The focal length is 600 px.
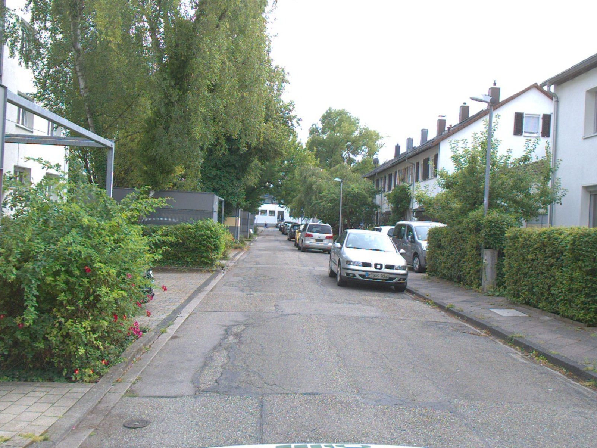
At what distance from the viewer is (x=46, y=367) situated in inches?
236

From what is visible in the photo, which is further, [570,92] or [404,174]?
[404,174]

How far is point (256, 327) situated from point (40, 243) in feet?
12.4

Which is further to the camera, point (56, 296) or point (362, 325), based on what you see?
point (362, 325)

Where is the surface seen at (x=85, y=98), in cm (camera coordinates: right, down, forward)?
(-641, -360, 1806)

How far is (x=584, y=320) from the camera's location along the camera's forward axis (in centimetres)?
995

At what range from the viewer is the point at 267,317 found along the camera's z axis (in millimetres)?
9829

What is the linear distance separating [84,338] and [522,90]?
31.9 m

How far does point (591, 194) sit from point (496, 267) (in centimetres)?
524

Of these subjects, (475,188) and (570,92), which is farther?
(570,92)

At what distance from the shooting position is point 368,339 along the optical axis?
8128mm

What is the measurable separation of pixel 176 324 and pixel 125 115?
495 inches

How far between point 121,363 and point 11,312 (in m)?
1.56

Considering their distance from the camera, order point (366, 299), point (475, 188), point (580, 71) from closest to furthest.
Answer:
point (366, 299), point (475, 188), point (580, 71)

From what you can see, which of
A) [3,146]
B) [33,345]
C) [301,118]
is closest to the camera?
[3,146]

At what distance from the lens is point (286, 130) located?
3381 cm

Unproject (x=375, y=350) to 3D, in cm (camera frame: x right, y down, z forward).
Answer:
(95, 149, 744)

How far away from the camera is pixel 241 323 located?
9.21 m

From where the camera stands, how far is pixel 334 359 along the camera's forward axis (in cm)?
681

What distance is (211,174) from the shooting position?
110 ft

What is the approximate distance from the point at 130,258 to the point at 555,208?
16155 mm

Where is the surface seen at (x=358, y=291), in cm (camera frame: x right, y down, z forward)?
(141, 152, 1434)

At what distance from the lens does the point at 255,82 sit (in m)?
19.0
